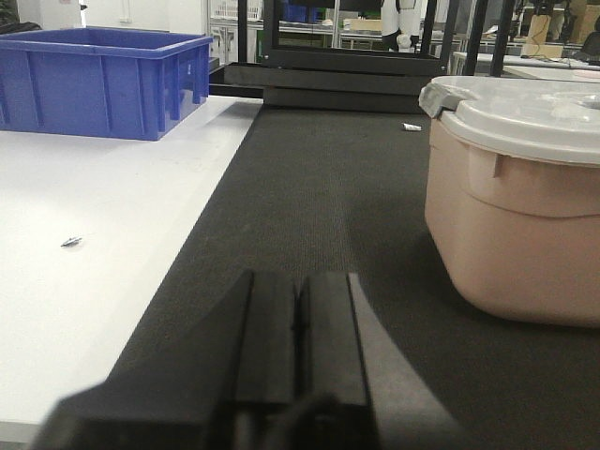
(1) What is the distance between the camera and the point at <555, 381>?
Solution: Roughly 12 inches.
(2) What is the distance between the camera and the point at <21, 238>?
Solution: Roughly 19 inches.
(3) What is the distance between the camera and the point at <469, 152>?
Solution: Roughly 12 inches.
(4) What is the distance between the camera and the point at <295, 224>?
Solution: Roughly 20 inches.
(5) What is the distance between the camera and the point at <468, 307>?
Solution: Roughly 14 inches.
(6) What is the distance between the camera and the point at <468, 160>?
Solution: Roughly 13 inches.
(7) Give the depth of the point at <156, 347> relative to the camera.
Solution: Roughly 12 inches.
(8) Straight-line distance, the point at <295, 224> to the point at <468, 307>?
Solution: Roughly 8 inches.
